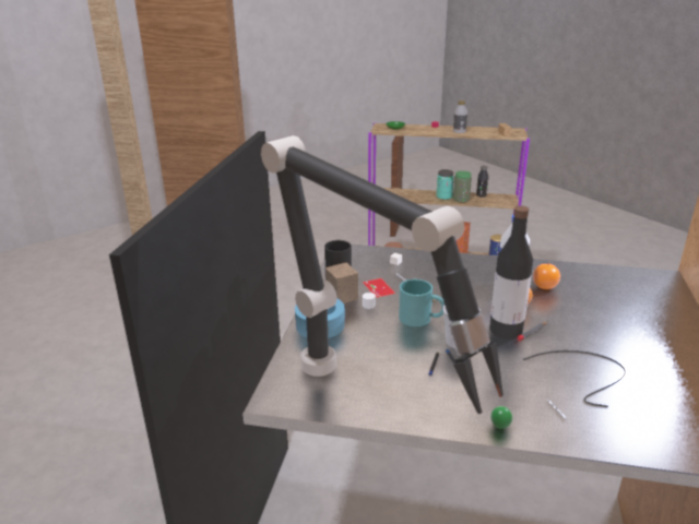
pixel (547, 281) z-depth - 155 cm
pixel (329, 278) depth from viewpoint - 153 cm
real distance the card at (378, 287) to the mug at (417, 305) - 21 cm
